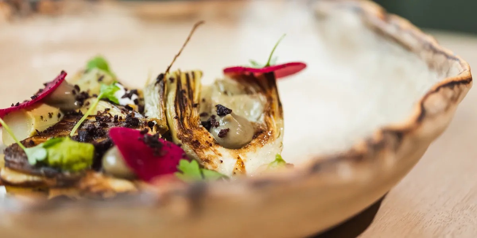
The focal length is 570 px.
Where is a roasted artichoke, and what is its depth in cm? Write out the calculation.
Location: (222, 112)
Endpoints: (166, 96), (282, 143)
Span in the image = √((282 − 166)² + (143 − 96)²) = 125 px
Physical span ≈ 4.3 cm
Distance from the camera = focal length × physical span ÷ span in the image = 570 × 4.3 ÷ 125 = 19.6 cm
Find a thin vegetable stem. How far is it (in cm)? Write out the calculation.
Location: (86, 114)
Endpoints: (69, 136), (103, 93)
Span in the image = √((103 − 69)² + (136 − 93)²) = 55 px
Physical span ≈ 1.8 cm
Distance from the camera = focal length × physical span ÷ span in the image = 570 × 1.8 ÷ 55 = 18.7 cm
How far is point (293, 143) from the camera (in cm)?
22.4
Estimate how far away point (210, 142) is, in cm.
18.8
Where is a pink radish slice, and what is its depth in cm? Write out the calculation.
Location: (274, 68)
Endpoints: (223, 71), (305, 66)
Span in the image = √((305 − 223)² + (71 − 66)²) = 82 px
Physical span ≈ 3.2 cm
Distance from the camera = focal length × physical span ÷ span in the image = 570 × 3.2 ÷ 82 = 22.2 cm
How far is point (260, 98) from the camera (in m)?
0.21
